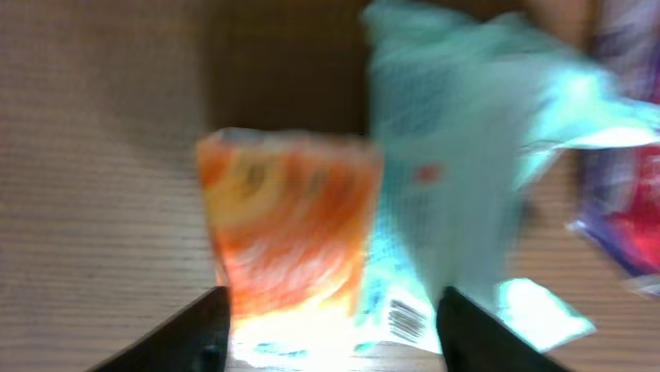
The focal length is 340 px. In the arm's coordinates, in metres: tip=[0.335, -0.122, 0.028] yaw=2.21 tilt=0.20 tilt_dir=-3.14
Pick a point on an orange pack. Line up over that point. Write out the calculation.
Orange pack: at (292, 181)
Going straight down, the gripper lands at: (329, 305)
Error right in the image ≈ -0.010 m
Error up in the image ≈ 0.036 m
Image right, in the arm's axes = (cos(yaw), sin(yaw)) = (cos(2.21), sin(2.21)) = (-0.597, 0.803)
Image up, in the arm's axes = (-sin(yaw), cos(yaw)) = (-0.803, -0.597)
Move = error right × image right + error up × image up = -0.010 × (-0.597, 0.803) + 0.036 × (-0.803, -0.597) = (-0.023, -0.030) m
Target = tip + move = (0.335, -0.122) + (-0.023, -0.030) = (0.312, -0.152) m
Distance to move = √((-0.023)² + (-0.030)²) = 0.038 m
Lined up before the move (within 0.02 m)? 0.038 ≥ 0.02, so no
